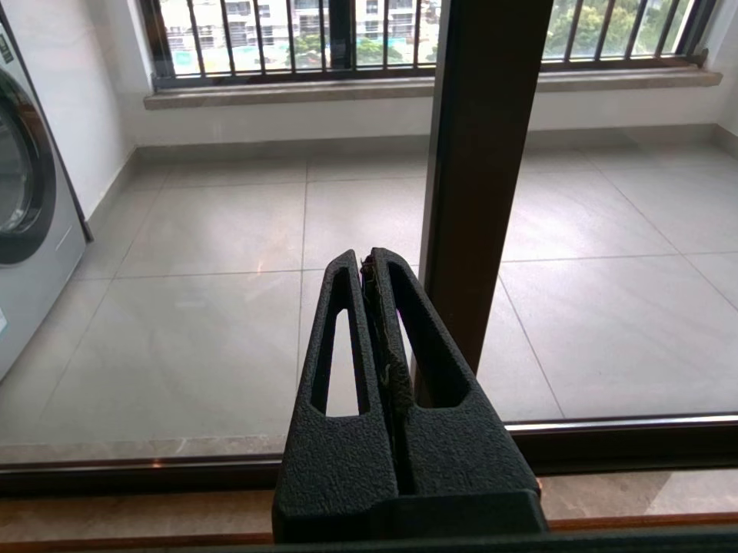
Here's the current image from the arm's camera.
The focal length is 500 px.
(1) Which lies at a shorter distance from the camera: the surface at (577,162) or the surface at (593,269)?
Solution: The surface at (593,269)
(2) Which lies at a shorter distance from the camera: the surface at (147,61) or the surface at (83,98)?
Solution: The surface at (83,98)
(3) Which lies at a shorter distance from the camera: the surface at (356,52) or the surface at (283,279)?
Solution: The surface at (283,279)
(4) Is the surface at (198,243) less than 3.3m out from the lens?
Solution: Yes
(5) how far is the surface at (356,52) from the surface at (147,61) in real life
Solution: 0.77m
